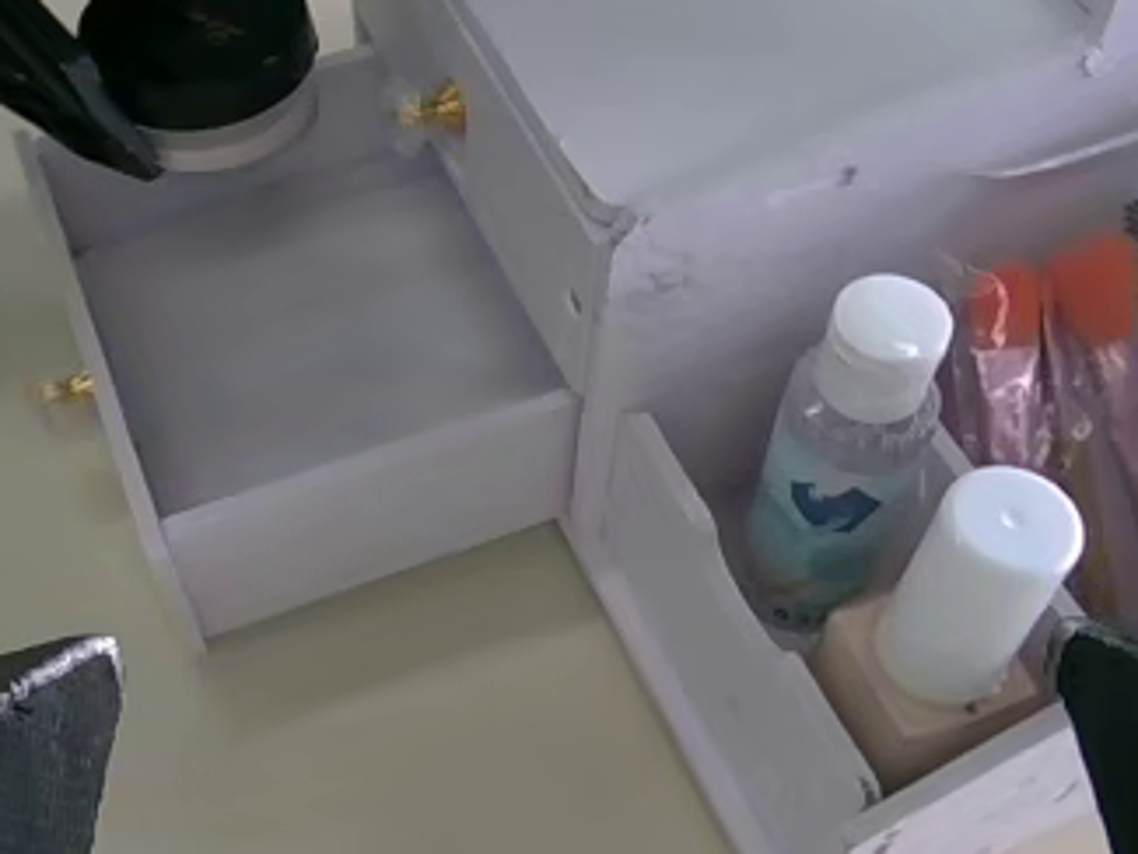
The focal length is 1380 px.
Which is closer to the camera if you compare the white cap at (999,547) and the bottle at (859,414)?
The white cap
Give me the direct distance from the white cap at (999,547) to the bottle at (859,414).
5.0 cm
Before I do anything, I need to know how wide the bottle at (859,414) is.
3.2 cm
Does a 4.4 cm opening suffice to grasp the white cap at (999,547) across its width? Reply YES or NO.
YES
